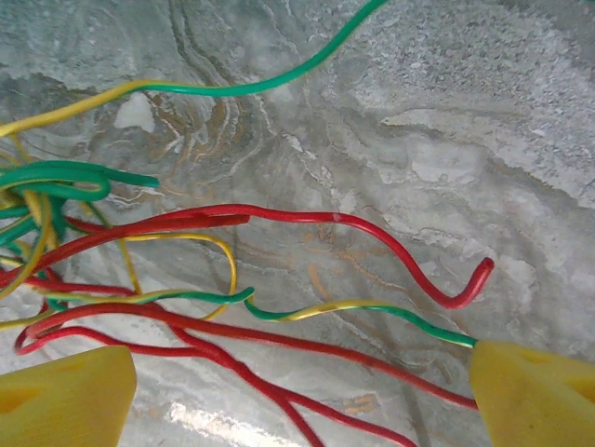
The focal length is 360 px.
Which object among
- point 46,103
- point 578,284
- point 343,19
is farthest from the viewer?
point 46,103

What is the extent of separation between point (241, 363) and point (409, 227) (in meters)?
0.080

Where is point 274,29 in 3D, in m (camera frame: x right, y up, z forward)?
(-0.010, 0.081, 0.150)

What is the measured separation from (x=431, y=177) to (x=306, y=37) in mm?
76

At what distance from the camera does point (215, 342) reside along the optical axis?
0.141 metres

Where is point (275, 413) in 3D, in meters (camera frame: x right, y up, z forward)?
(-0.008, -0.069, 0.132)

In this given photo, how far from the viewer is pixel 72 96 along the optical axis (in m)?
0.173

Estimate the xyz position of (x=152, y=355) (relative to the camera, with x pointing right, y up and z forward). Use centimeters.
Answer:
(-5.9, -5.3, 14.7)

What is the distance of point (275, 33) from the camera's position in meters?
0.150

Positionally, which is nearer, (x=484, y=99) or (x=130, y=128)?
(x=484, y=99)

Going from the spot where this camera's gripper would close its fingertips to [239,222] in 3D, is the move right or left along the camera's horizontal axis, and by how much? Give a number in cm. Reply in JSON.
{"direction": "left", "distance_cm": 2.4}

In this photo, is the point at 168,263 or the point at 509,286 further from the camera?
the point at 168,263

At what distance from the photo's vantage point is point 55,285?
157 mm

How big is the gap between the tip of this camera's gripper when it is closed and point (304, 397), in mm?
45

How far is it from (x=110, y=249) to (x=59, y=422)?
10.1 centimetres

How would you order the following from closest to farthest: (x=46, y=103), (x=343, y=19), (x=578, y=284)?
(x=578, y=284), (x=343, y=19), (x=46, y=103)

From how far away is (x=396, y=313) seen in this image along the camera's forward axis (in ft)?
0.412

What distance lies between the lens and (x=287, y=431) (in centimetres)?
13.0

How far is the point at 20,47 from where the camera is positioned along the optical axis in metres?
0.185

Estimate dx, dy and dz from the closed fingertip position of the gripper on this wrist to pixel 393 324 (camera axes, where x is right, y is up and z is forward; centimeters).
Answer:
(3.2, 0.1, 3.2)

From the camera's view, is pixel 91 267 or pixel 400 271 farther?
pixel 91 267

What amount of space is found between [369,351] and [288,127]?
0.089 m

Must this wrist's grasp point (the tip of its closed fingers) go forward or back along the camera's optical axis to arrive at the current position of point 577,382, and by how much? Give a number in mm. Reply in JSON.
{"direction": "back", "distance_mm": 22}

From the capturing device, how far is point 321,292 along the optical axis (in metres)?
0.133

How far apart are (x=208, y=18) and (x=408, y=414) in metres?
0.177

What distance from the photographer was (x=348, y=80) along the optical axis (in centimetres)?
14.0

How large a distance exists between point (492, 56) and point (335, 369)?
12.4cm
